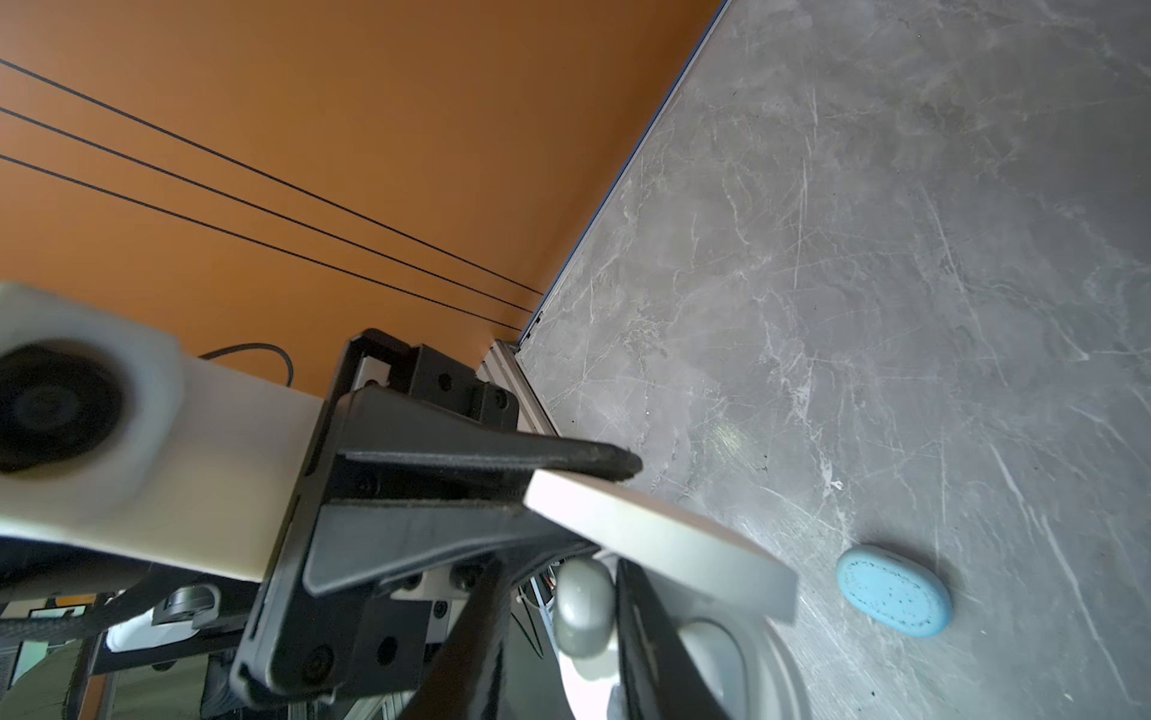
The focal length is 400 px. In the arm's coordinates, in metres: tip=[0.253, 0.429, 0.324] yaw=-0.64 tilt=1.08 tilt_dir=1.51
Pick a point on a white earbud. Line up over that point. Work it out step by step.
White earbud: at (585, 614)
Going straight down, the gripper lands at: (561, 578)
Gap right in the picture ≈ 0.004 m
Gap up in the picture ≈ -0.007 m
Picture right, in the arm's axes = (cos(yaw), sin(yaw)) = (cos(-0.64), sin(-0.64)) = (0.802, -0.597)
Picture up, in the arm's axes = (-sin(yaw), cos(yaw)) = (0.597, 0.802)
Move = gap right * picture right + gap up * picture up = 0.004 * (0.802, -0.597) + (-0.007) * (0.597, 0.802) = (-0.001, -0.008) m
Goal = tip + move = (0.253, 0.429) + (-0.001, -0.008) = (0.252, 0.421) m
Length of the move = sqrt((-0.001)^2 + (-0.008)^2) = 0.008 m
Lined up already (within 0.02 m)? 0.008 < 0.02, so yes
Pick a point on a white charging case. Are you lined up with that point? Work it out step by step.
White charging case: at (672, 538)
Going straight down, the gripper lands at: (561, 578)
Gap right in the picture ≈ 0.038 m
Gap up in the picture ≈ 0.009 m
Picture right, in the arm's axes = (cos(yaw), sin(yaw)) = (cos(-0.64), sin(-0.64)) = (0.802, -0.597)
Picture up, in the arm's axes = (-sin(yaw), cos(yaw)) = (0.597, 0.802)
Move = gap right * picture right + gap up * picture up = 0.038 * (0.802, -0.597) + 0.009 * (0.597, 0.802) = (0.036, -0.015) m
Goal = tip + move = (0.253, 0.429) + (0.036, -0.015) = (0.289, 0.414) m
Length of the move = sqrt(0.036^2 + (-0.015)^2) = 0.039 m
Lined up (within 0.02 m)? 0.039 >= 0.02, so no
